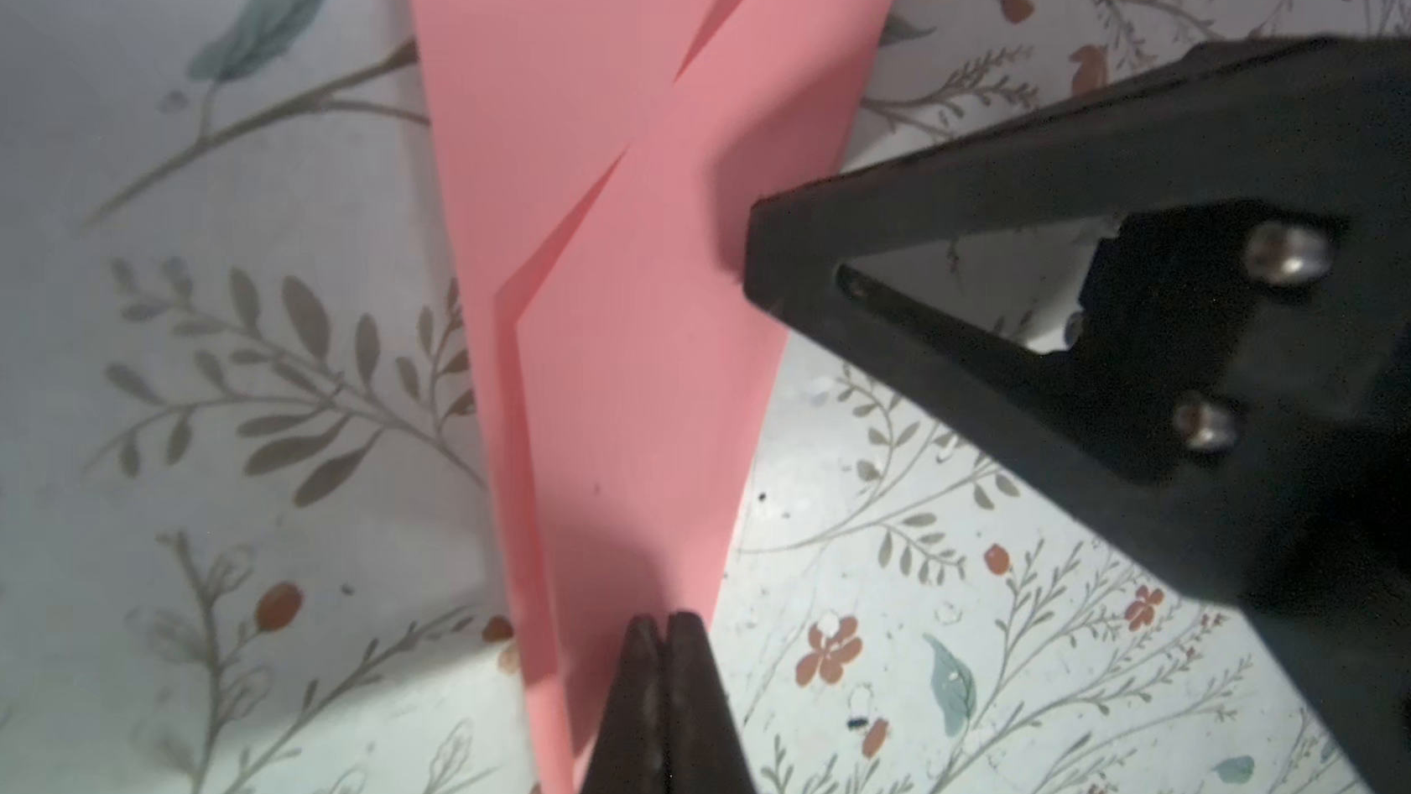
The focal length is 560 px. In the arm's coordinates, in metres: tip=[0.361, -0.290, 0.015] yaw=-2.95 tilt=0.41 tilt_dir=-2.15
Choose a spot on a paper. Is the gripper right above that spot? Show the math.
Paper: pixel (653, 13)
Spot straight below the gripper: (645, 601)
Gap right in the picture ≈ 0.002 m
Gap up in the picture ≈ 0.096 m
Picture right, in the arm's axes = (cos(yaw), sin(yaw)) = (cos(-2.95), sin(-2.95)) = (-0.982, -0.190)
Picture up, in the arm's axes = (-sin(yaw), cos(yaw)) = (0.190, -0.982)
Move = gap right × picture right + gap up × picture up = 0.002 × (-0.982, -0.190) + 0.096 × (0.190, -0.982) = (0.016, -0.095) m
Goal = tip + move = (0.361, -0.290) + (0.016, -0.095) = (0.377, -0.385) m
Length of the move = √(0.016² + (-0.095)²) = 0.096 m
Lined up (within 0.02 m)? 0.096 ≥ 0.02, so no
